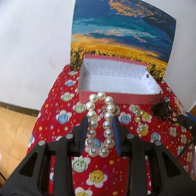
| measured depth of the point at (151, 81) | 0.34 metres |
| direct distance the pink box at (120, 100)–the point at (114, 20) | 0.31 metres |
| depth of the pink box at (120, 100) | 0.26 metres |
